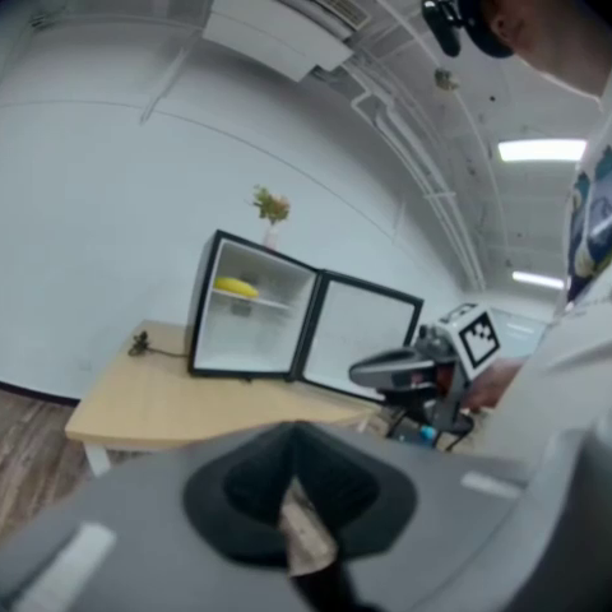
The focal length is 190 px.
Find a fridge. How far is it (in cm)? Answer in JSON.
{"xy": [310, 323], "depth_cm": 71.6}
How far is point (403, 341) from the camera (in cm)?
67.0
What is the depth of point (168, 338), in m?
0.871
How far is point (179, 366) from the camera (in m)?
0.641
